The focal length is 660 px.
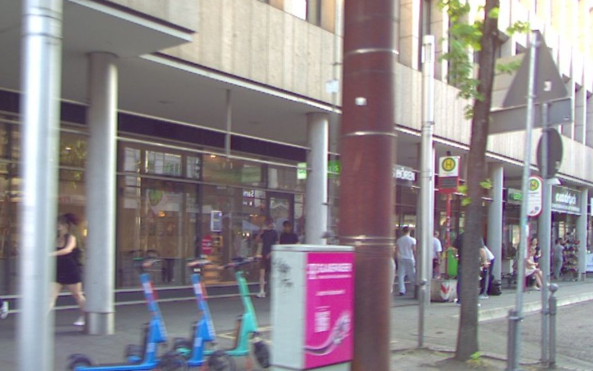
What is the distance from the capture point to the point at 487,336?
34.9 ft

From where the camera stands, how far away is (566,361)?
30.2 ft

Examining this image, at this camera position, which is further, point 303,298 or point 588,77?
point 588,77

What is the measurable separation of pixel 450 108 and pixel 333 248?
12877 millimetres

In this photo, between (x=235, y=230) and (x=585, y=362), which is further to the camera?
(x=235, y=230)

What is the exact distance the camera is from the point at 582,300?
19.6m

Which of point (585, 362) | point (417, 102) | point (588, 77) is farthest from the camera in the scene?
point (588, 77)

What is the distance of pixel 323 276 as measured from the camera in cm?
562

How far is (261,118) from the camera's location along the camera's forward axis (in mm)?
14581

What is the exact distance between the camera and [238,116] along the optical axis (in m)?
14.3

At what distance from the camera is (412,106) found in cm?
1617

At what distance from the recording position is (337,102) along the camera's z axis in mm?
6847

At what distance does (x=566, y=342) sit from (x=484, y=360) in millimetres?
3059

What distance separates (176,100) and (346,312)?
7.62 meters

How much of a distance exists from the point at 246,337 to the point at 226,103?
645 cm

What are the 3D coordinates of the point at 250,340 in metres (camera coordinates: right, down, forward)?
(-0.51, 1.65, 7.34)

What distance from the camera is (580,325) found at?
43.7 ft

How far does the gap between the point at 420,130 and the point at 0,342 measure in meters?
11.6

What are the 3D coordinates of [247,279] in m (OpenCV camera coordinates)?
(-0.55, 1.00, 7.39)

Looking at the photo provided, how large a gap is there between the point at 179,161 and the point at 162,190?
2.70ft

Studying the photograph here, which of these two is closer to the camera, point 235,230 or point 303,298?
point 303,298

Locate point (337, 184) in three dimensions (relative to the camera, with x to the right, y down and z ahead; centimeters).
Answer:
(37, 0, 681)

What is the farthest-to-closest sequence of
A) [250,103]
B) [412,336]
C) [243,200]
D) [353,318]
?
[243,200], [250,103], [412,336], [353,318]
